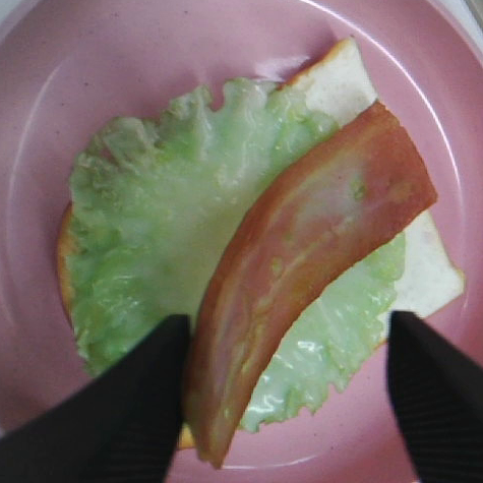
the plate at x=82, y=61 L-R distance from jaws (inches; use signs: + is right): -2.6
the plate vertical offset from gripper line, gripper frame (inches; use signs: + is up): 2.4
